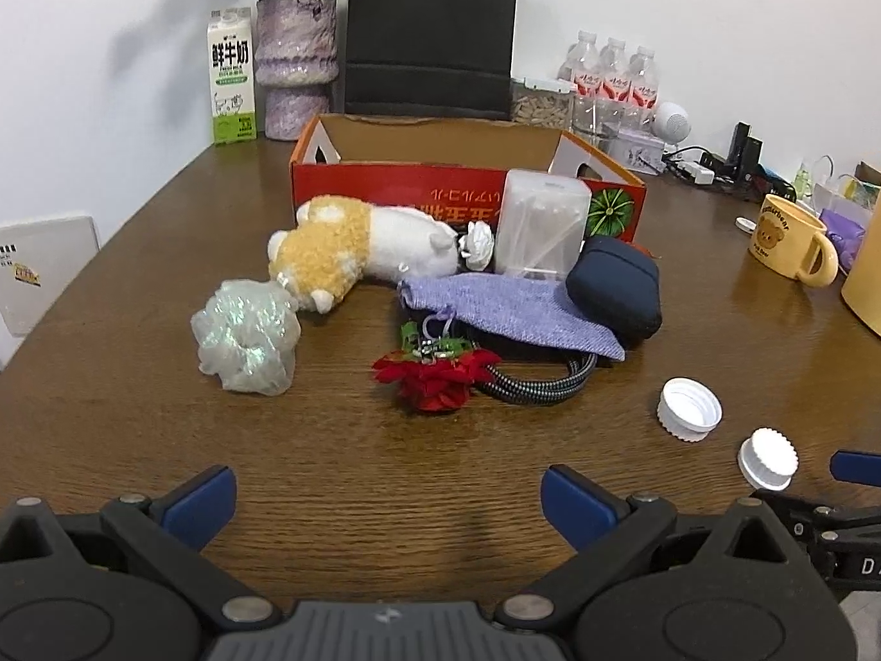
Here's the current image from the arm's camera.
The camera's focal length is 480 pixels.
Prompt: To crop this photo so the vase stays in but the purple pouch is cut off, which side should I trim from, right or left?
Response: right

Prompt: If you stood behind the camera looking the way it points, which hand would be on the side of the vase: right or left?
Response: left

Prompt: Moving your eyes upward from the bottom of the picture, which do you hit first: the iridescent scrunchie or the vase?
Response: the iridescent scrunchie

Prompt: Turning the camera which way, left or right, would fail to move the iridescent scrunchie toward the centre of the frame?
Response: right

